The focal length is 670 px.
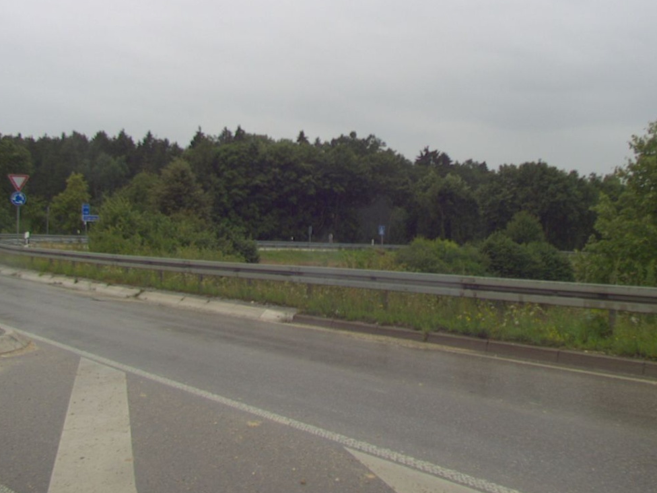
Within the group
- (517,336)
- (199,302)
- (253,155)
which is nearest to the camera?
(517,336)

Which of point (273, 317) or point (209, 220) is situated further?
point (209, 220)

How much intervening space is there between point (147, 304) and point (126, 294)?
4.43 feet

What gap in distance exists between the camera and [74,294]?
57.7 ft

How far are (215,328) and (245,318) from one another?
1634 mm

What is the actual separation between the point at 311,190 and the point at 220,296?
2554 inches

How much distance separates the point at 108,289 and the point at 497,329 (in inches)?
467

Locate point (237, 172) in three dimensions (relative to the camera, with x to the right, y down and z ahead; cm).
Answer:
(-1074, -843, 7785)

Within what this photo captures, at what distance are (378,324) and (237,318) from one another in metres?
3.31

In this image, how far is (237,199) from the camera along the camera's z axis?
76.6 m

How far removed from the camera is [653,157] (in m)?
12.8

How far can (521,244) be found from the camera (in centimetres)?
7130

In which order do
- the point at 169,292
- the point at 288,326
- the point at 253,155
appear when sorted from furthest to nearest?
the point at 253,155 → the point at 169,292 → the point at 288,326

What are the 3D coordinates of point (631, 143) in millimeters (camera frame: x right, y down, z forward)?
(5953, -1987, 13292)

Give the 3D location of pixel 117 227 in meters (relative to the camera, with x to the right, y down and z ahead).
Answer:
(-9.90, -0.83, 31.22)

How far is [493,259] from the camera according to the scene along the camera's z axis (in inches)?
2586

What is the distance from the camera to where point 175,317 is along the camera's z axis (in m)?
12.8

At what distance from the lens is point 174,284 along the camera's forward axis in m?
16.7

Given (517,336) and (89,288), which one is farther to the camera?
(89,288)

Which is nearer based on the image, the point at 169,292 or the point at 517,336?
the point at 517,336

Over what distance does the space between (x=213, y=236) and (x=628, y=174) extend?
27.7 meters

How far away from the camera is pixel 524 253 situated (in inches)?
2569

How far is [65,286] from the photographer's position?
19859 millimetres
